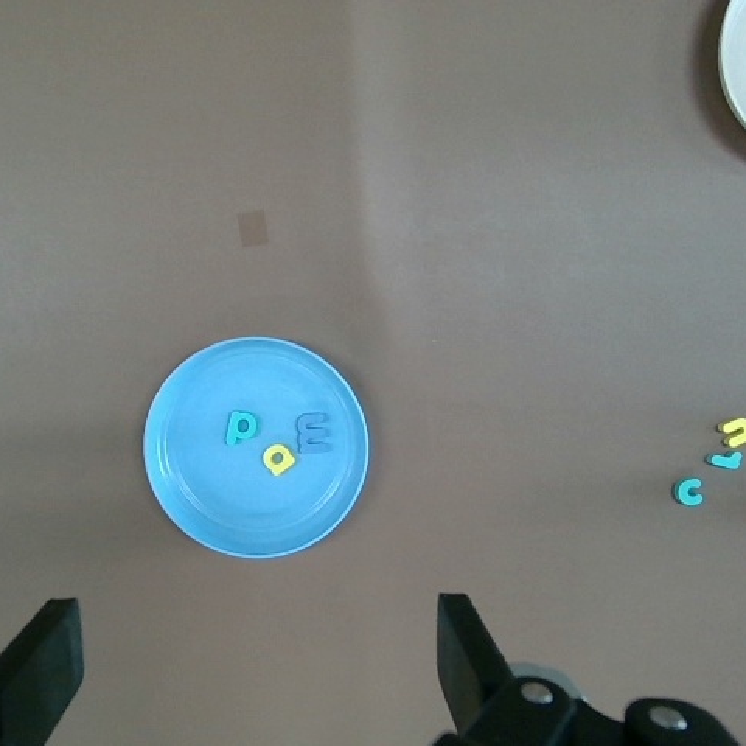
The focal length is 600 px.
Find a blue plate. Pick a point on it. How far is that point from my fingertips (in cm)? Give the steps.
Where the fingertips would meet: pixel (262, 607), depth ≈ 16.4 cm
Blue plate: pixel (255, 434), depth ≈ 54.6 cm
Ahead = object depth - fingertip depth = 54.6 - 16.4 = 38.2 cm
Right of the fingertips ≈ -3.0 cm
Down from the fingertips ≈ -1.3 cm
Distance = √(ahead² + right² + down²) = √(38.2² + (-3.0)² + (-1.3)²) = 38.3 cm
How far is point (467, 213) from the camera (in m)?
0.531
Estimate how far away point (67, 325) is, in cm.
54.6
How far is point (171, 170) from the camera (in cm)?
53.2
